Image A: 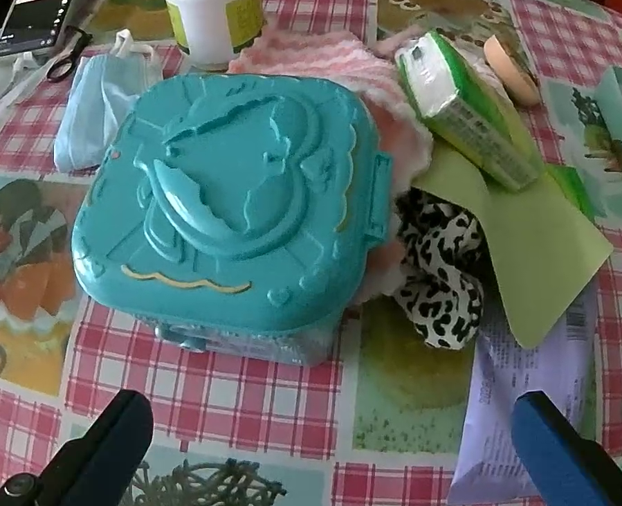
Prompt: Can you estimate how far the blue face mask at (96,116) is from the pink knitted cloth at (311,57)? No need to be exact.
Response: approx. 133 mm

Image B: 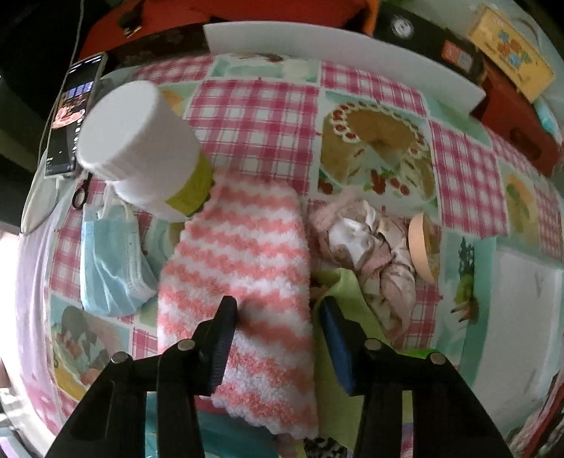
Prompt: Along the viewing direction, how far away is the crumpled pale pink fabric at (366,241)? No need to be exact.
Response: approx. 138 mm

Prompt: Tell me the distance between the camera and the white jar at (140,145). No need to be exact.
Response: approx. 74 mm

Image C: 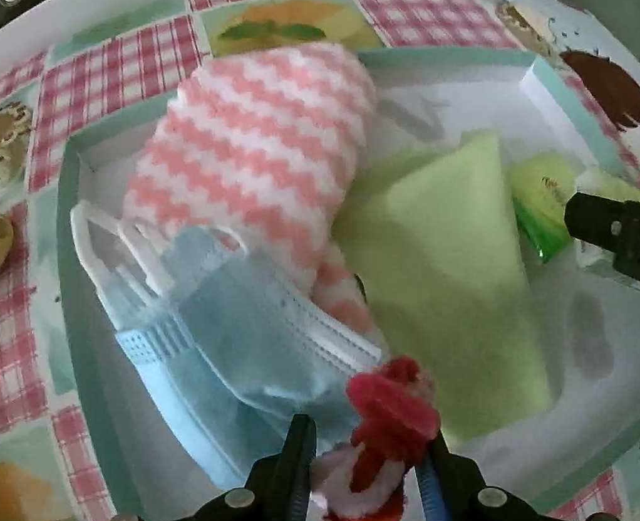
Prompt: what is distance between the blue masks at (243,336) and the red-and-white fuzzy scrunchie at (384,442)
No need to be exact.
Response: approx. 49 mm

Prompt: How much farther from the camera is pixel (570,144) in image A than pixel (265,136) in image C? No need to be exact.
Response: 66 mm

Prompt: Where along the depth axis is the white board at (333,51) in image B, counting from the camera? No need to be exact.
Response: approx. 220 mm

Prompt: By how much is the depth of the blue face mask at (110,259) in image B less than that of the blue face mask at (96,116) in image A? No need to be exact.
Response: 76 mm

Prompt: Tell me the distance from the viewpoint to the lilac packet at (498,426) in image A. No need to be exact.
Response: approx. 139 mm

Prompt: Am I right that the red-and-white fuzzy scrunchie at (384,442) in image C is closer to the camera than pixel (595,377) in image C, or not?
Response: yes

